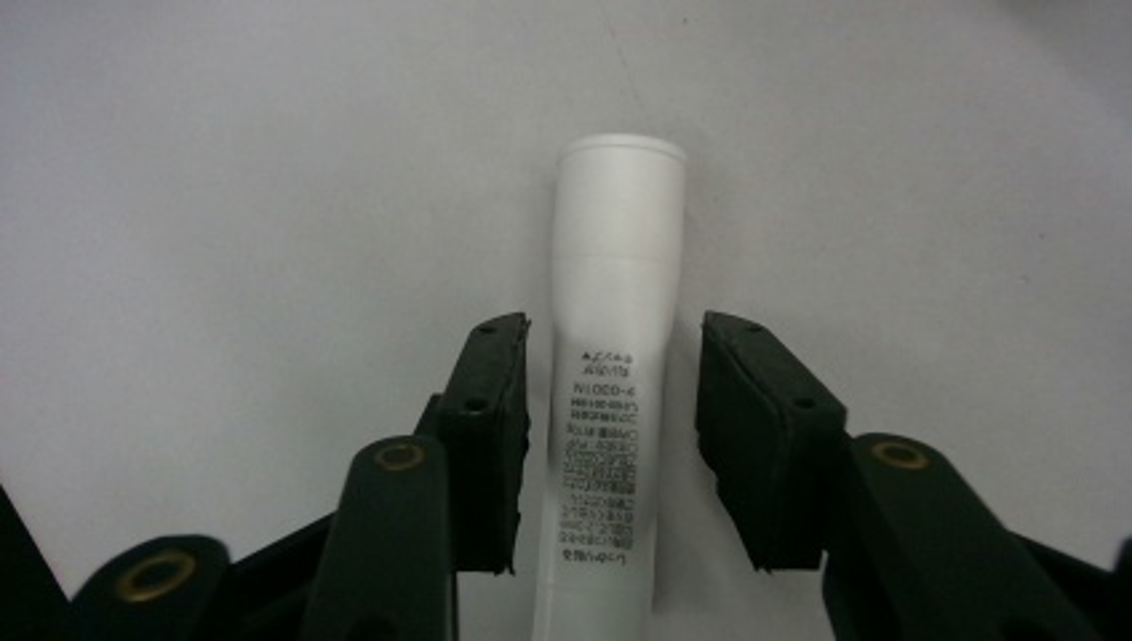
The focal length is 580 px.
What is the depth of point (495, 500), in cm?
7.2
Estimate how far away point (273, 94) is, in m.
0.13
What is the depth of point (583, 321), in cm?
9.8
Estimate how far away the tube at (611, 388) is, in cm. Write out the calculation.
Actual span ~ 1.8 cm
Edges: (553, 385), (660, 391)
Apparent span = sqrt((660 - 553)**2 + (391 - 385)**2) = 107 px
Distance from the camera = focal length * actual span / apparent span = 580 * 1.8 / 107 = 9.8 cm
